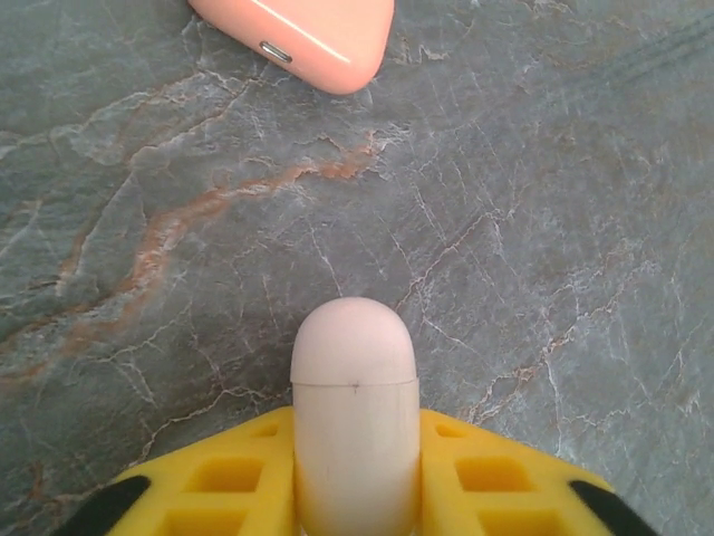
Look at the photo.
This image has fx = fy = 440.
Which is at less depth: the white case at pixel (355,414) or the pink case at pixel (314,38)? The white case.
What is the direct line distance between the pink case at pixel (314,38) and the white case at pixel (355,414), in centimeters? Roughly 9.5 centimeters.
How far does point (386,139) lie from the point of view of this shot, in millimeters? Roughly 146 millimeters.
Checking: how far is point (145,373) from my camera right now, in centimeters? Roughly 9.7 centimeters.
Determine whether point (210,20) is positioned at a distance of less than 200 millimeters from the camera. Yes.
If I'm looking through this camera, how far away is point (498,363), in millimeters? Roughly 165 millimeters.
